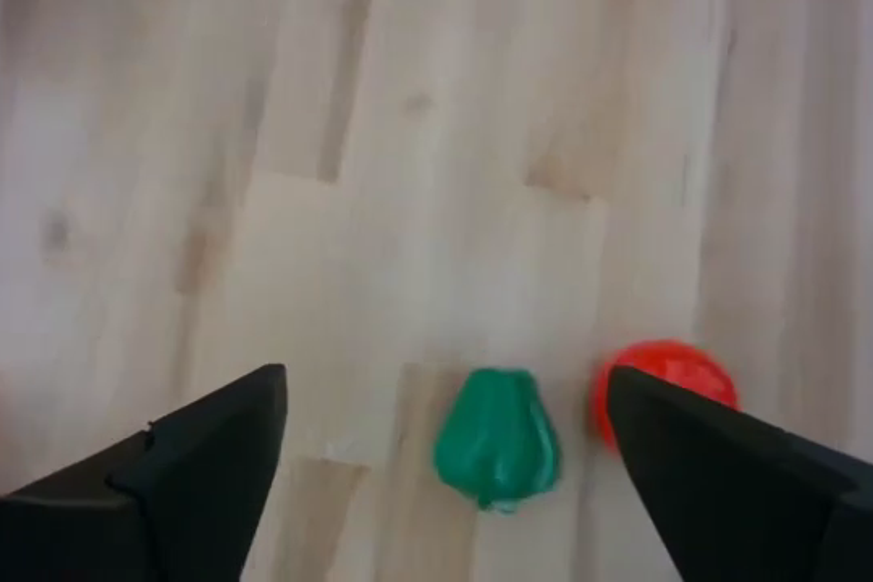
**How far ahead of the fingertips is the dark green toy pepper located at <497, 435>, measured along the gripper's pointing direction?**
11.1 cm

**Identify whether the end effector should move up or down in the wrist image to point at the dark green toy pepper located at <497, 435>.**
down

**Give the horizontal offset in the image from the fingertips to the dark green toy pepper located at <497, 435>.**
3.4 cm to the right

